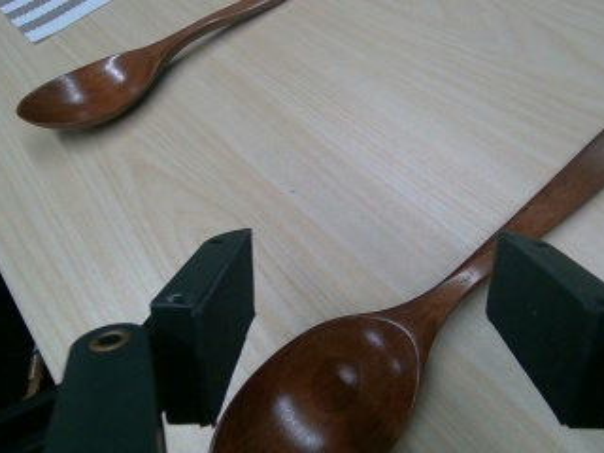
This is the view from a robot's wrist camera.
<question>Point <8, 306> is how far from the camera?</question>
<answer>274 millimetres</answer>
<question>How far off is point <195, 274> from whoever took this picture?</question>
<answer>78 millimetres</answer>
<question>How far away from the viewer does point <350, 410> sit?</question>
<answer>115 millimetres</answer>
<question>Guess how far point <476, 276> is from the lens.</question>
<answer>125 millimetres</answer>
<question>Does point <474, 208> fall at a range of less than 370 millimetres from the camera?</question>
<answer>Yes</answer>
